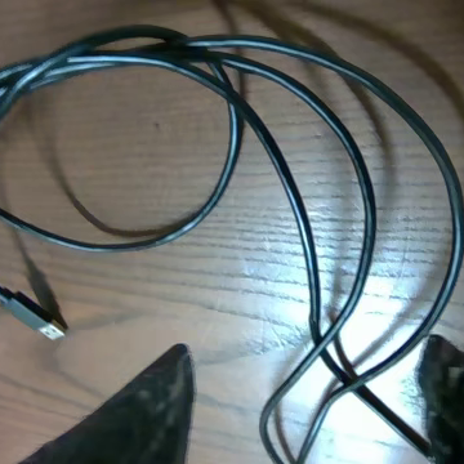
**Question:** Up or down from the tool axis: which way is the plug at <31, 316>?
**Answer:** Down

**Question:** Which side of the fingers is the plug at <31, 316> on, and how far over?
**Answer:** Left: 16.3 centimetres

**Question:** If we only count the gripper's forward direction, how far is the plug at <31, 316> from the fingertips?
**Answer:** 13.7 centimetres

